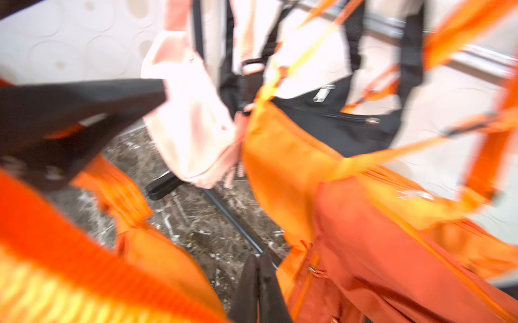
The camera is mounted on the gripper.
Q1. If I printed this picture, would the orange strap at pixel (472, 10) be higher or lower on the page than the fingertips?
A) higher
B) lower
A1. A

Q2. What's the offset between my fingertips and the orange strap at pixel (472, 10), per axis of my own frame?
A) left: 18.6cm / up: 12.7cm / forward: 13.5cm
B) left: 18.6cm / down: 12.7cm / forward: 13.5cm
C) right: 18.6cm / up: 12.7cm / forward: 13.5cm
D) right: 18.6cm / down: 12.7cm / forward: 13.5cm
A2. C

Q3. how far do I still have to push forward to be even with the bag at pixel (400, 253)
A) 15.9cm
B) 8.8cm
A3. B

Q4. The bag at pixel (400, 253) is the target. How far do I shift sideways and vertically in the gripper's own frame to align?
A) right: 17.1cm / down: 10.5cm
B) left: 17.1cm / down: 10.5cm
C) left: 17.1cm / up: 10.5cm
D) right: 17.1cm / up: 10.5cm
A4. A

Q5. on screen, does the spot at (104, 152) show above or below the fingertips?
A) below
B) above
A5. B

